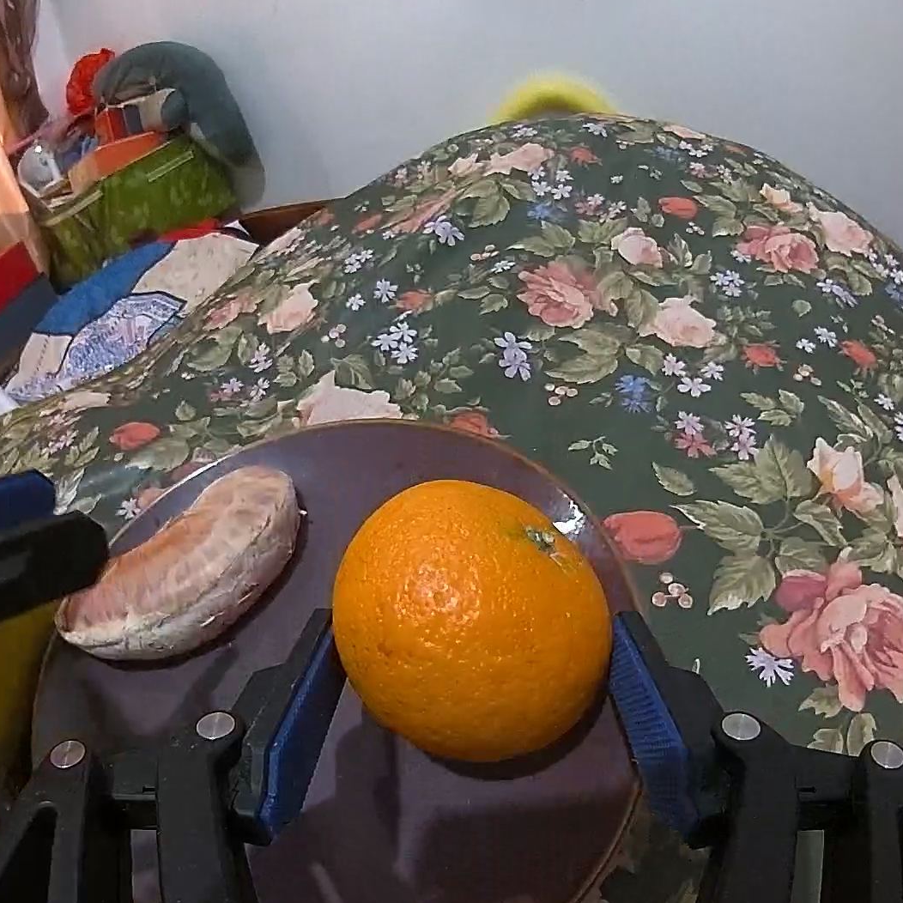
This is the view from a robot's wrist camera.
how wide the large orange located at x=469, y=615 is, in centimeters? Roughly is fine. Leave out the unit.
6
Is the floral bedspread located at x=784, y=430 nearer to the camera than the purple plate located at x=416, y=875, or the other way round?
purple plate
